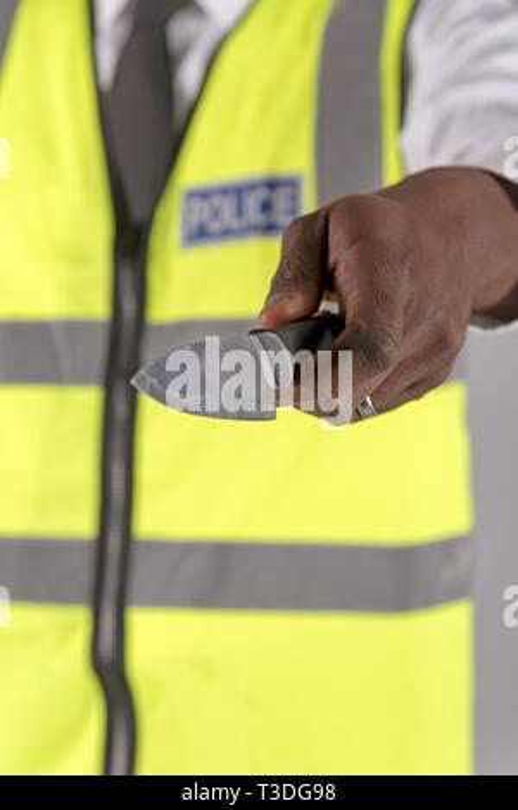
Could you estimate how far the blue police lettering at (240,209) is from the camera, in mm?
Roughly 1170 millimeters from the viewpoint.
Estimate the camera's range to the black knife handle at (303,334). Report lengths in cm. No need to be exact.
Somewhere near 73 centimeters.
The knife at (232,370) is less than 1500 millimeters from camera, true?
yes
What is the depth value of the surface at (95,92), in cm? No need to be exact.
Approximately 118 centimeters.
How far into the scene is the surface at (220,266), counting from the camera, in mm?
Approximately 1158 millimeters.
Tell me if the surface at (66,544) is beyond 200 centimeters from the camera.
no
